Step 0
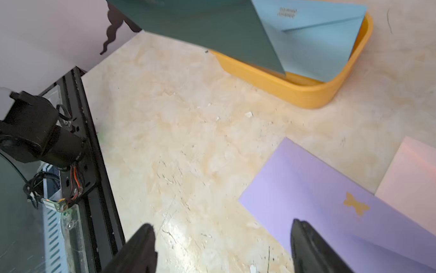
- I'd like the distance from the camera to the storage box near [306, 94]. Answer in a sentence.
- The storage box near [306, 94] lies at roughly 28.3 cm from the camera.
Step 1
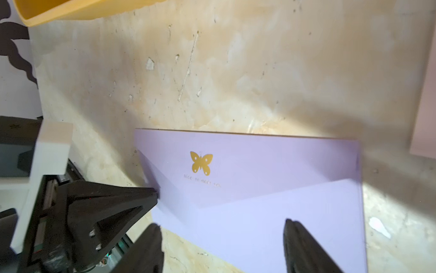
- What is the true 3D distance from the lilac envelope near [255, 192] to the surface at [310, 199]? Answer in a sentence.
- The direct distance between the lilac envelope near [255, 192] and the surface at [310, 199] works out to 3.9 cm.
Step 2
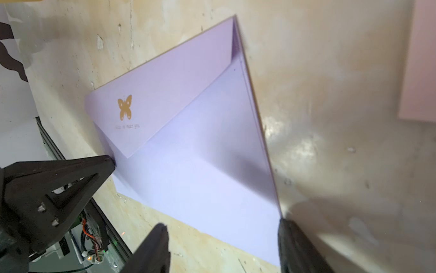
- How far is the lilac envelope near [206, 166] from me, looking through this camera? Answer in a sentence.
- From where the picture was taken, the lilac envelope near [206, 166] is about 12.7 cm away.
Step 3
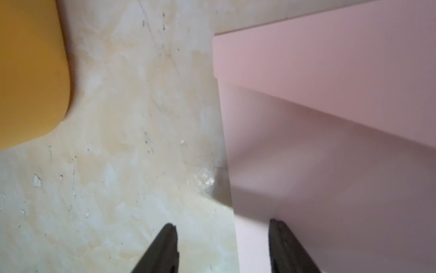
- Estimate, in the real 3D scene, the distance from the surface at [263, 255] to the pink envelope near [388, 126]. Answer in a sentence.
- Measured in 3D, the distance from the surface at [263, 255] to the pink envelope near [388, 126] is 7.6 cm.
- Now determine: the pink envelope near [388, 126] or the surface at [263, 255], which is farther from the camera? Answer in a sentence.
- In terms of distance to the camera, between the pink envelope near [388, 126] and the surface at [263, 255] the larger belongs to the surface at [263, 255].
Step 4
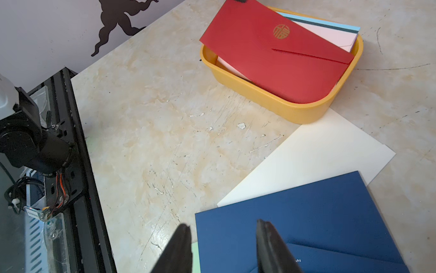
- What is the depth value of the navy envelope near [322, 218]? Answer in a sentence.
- The navy envelope near [322, 218] has a depth from the camera of 27.1 cm.
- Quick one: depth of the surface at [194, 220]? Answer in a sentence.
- The camera sees the surface at [194, 220] at a depth of 32.2 cm.
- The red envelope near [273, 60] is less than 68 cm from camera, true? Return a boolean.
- true
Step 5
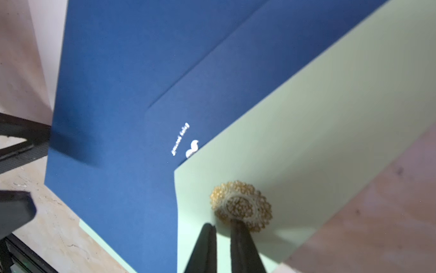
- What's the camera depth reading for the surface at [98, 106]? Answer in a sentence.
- The camera is separated from the surface at [98, 106] by 10.8 cm.
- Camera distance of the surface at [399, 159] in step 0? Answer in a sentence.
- The distance from the camera to the surface at [399, 159] in step 0 is 26.0 cm.
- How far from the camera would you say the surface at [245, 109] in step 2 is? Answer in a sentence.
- The distance from the camera to the surface at [245, 109] in step 2 is 9.3 cm.
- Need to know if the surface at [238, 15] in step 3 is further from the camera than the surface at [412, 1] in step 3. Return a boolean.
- true
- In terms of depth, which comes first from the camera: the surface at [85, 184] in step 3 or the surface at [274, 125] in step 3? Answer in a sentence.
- Measured from the camera, the closer of the surface at [85, 184] in step 3 and the surface at [274, 125] in step 3 is the surface at [274, 125] in step 3.
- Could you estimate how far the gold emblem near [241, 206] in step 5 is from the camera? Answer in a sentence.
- The camera is separated from the gold emblem near [241, 206] in step 5 by 9.4 cm.
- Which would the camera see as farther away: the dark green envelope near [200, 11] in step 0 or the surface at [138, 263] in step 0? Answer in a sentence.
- Of the dark green envelope near [200, 11] in step 0 and the surface at [138, 263] in step 0, the one sitting further away is the dark green envelope near [200, 11] in step 0.
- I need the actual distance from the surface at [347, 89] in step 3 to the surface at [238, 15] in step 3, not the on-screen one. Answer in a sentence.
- Measured point to point, the surface at [347, 89] in step 3 and the surface at [238, 15] in step 3 are 4.9 cm apart.
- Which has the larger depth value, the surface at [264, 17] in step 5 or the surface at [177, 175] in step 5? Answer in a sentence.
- For the surface at [264, 17] in step 5 versus the surface at [177, 175] in step 5, the deeper object is the surface at [177, 175] in step 5.
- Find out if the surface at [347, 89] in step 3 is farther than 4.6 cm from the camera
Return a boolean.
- true
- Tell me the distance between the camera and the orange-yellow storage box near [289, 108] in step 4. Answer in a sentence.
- The depth of the orange-yellow storage box near [289, 108] in step 4 is 29.0 cm.
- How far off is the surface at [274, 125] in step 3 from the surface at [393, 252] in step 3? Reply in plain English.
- Straight-line distance, the surface at [393, 252] in step 3 to the surface at [274, 125] in step 3: 6.1 cm.
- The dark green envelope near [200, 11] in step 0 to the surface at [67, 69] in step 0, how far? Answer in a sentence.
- distance from the dark green envelope near [200, 11] in step 0 to the surface at [67, 69] in step 0 is roughly 65.2 cm
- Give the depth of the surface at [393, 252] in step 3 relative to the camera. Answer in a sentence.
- The depth of the surface at [393, 252] in step 3 is 8.2 cm.
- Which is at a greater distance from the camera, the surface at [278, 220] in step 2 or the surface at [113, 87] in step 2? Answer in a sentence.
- Checking the surface at [278, 220] in step 2 against the surface at [113, 87] in step 2, the farther from the camera turns out to be the surface at [113, 87] in step 2.
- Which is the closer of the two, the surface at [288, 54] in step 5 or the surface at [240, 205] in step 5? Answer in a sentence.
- Of the surface at [288, 54] in step 5 and the surface at [240, 205] in step 5, the one in front from the camera's view is the surface at [288, 54] in step 5.
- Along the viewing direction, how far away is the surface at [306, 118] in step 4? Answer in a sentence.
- The depth of the surface at [306, 118] in step 4 is 31.0 cm.
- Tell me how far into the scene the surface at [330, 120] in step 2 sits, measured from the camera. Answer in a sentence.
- The distance from the camera to the surface at [330, 120] in step 2 comes out to 7.0 cm.
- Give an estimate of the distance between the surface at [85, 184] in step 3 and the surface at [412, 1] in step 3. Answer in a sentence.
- The estimated distance from the surface at [412, 1] in step 3 to the surface at [85, 184] in step 3 is 20.0 cm.
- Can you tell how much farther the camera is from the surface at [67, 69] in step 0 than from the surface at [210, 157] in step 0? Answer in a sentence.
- The extra depth of the surface at [67, 69] in step 0 over the surface at [210, 157] in step 0 is 28.4 cm.
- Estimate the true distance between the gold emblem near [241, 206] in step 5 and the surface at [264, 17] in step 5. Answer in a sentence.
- The straight-line distance between the gold emblem near [241, 206] in step 5 and the surface at [264, 17] in step 5 is 6.9 cm.
